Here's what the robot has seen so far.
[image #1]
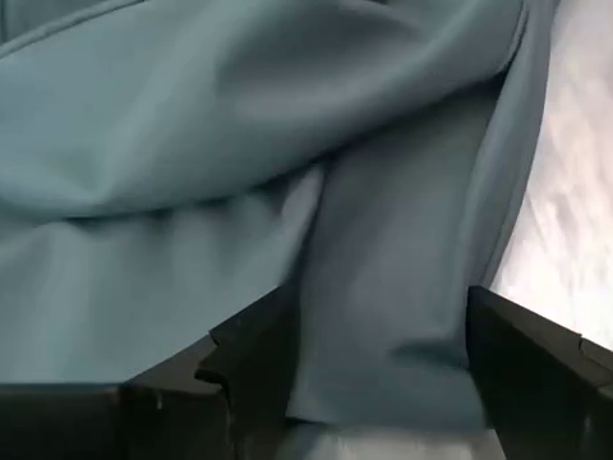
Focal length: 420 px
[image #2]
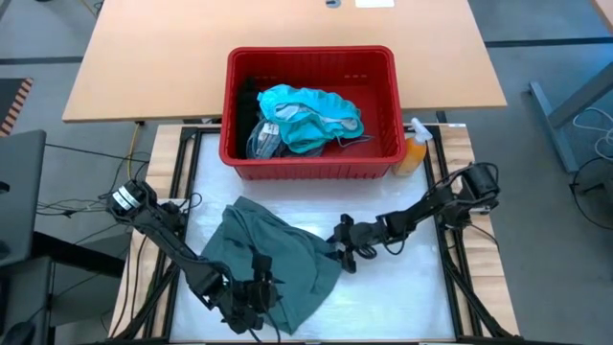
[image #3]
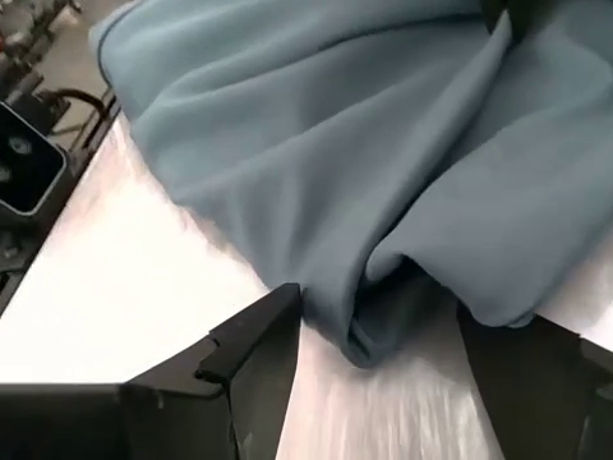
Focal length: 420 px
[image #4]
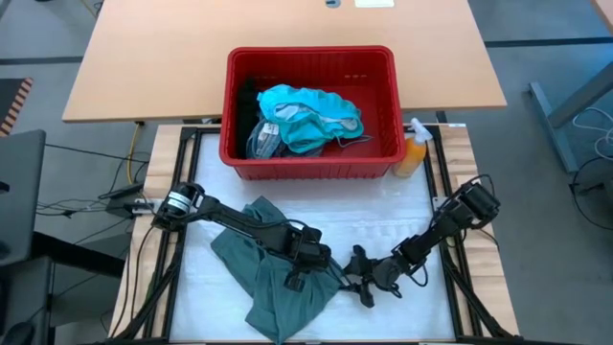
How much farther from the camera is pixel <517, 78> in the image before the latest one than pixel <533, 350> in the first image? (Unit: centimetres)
5.7 centimetres
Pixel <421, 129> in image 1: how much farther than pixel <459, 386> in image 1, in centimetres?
approx. 2.9 centimetres
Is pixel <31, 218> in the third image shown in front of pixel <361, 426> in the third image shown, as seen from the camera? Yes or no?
no
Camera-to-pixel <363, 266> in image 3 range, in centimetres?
approx. 10.9 centimetres
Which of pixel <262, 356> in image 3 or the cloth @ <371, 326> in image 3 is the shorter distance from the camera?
pixel <262, 356> in image 3
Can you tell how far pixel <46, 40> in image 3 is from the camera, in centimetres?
approx. 329.4 centimetres
